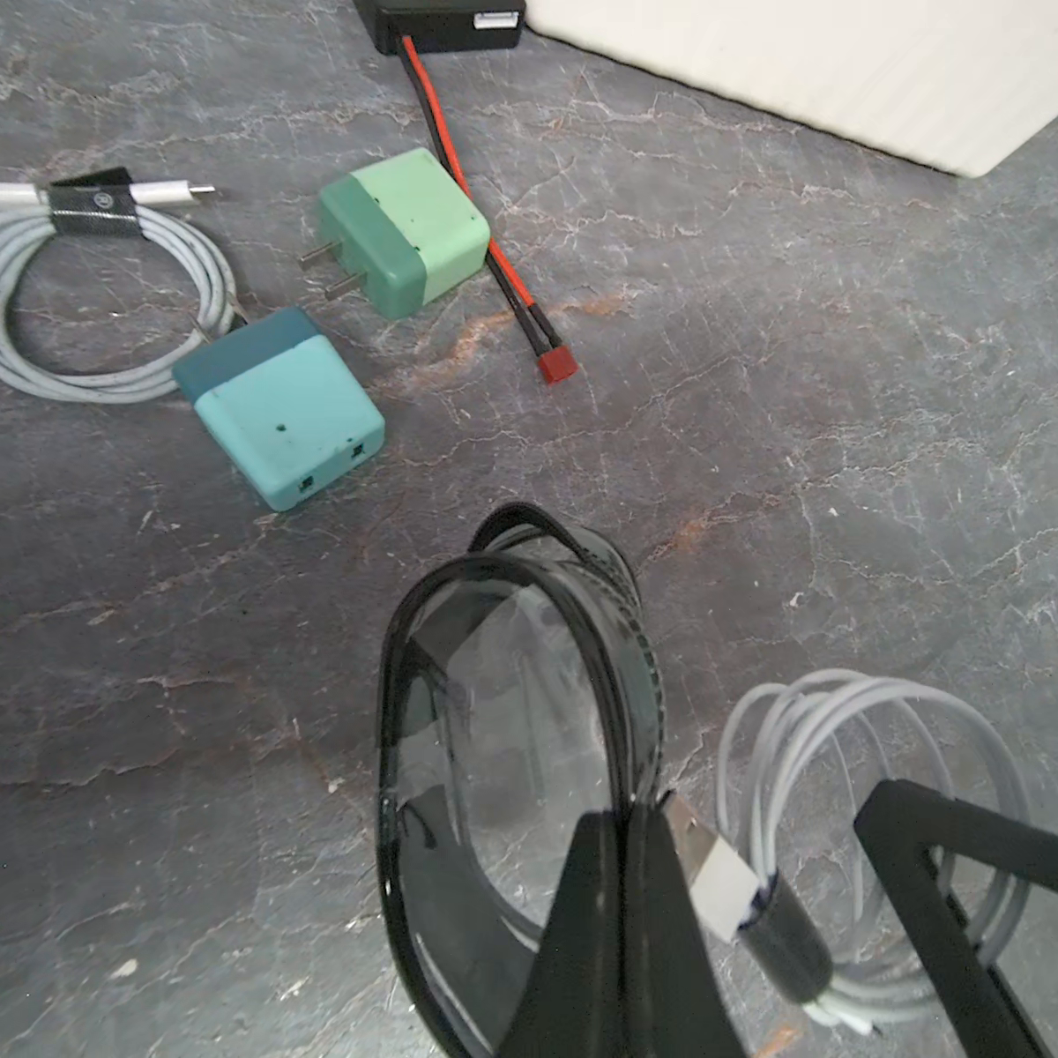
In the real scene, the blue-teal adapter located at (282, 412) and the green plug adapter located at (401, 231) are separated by 7.3 centimeters, point to point.
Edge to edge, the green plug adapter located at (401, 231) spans 4.9 centimeters.
